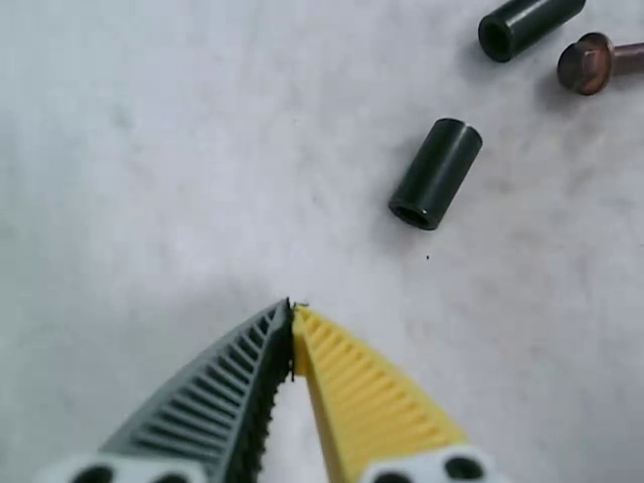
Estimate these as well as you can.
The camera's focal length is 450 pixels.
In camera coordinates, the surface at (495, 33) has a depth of 16.3 cm.
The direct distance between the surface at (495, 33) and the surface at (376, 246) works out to 8.7 cm.
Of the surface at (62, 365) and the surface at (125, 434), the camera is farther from the surface at (62, 365).
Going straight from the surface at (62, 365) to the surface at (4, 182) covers 7.0 cm.
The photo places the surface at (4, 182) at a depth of 16.4 cm.
